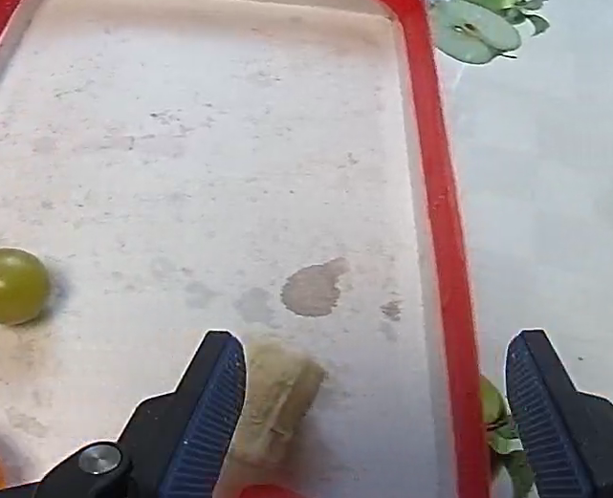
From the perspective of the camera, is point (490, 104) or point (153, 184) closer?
point (153, 184)

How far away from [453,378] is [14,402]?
0.470 feet

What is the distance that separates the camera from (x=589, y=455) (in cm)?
7.7

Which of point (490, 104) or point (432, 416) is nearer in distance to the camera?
point (432, 416)

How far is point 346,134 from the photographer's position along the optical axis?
24.8 centimetres

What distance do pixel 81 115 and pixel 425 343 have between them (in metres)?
0.169

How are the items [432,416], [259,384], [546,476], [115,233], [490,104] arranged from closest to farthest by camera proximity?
[546,476] < [259,384] < [432,416] < [115,233] < [490,104]

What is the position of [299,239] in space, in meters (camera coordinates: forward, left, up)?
(0.219, 0.003, 0.004)

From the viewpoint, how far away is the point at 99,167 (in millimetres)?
225

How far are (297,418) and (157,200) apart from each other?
0.101 meters

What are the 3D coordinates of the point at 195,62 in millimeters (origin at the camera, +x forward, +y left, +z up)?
(260, 53, 85)

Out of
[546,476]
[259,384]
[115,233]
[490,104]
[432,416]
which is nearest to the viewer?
[546,476]

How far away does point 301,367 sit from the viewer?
168 millimetres

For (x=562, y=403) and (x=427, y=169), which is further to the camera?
(x=427, y=169)

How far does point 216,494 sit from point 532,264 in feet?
0.487

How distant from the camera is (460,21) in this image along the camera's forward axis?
0.997 ft

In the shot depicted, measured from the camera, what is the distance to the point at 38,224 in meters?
0.209

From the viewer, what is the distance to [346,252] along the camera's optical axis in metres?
0.218

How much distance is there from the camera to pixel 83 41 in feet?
0.857

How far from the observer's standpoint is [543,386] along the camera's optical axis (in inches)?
3.75

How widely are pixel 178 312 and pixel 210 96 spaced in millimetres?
102

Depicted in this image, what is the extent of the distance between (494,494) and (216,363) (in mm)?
120

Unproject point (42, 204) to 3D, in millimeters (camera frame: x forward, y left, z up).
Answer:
(214, 103, 15)
